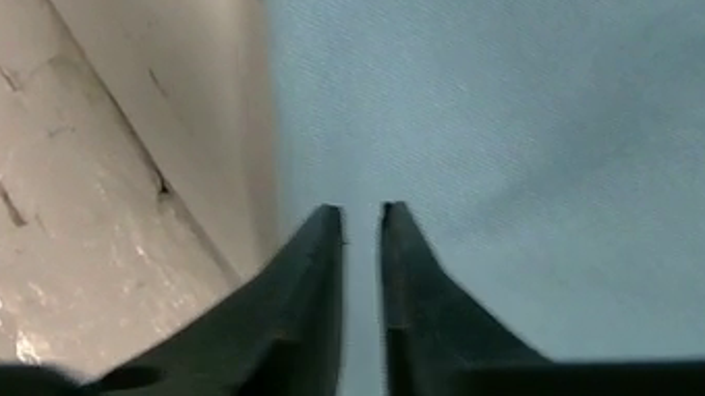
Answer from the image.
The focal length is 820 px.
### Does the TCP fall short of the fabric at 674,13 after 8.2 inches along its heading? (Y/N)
N

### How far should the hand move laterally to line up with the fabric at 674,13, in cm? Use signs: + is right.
9.0

